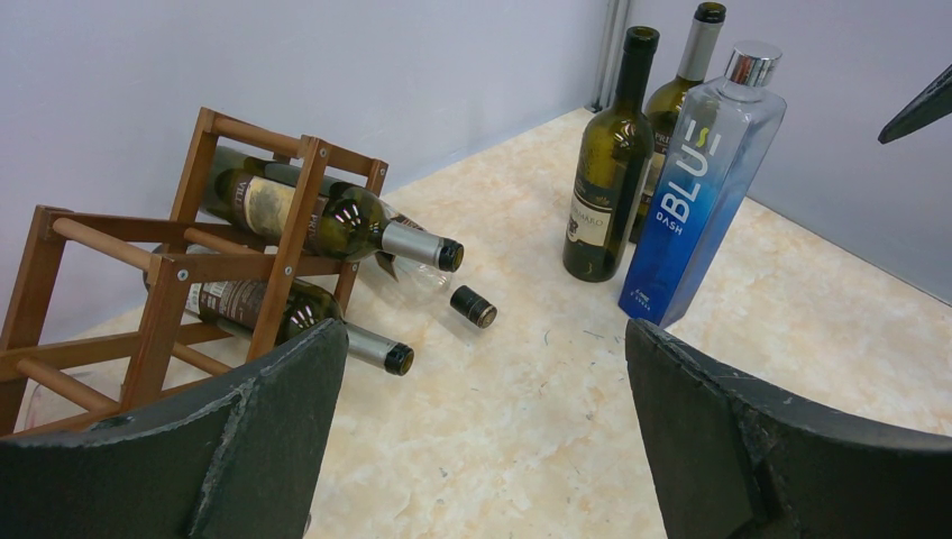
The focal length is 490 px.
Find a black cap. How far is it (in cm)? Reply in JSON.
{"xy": [467, 302], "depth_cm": 53.2}
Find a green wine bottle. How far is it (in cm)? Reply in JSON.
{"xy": [351, 230], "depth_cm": 43.9}
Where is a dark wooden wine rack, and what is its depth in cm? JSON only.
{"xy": [166, 270], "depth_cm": 30.6}
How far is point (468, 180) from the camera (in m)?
0.759
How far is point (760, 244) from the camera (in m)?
0.662
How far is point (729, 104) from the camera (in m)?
0.364
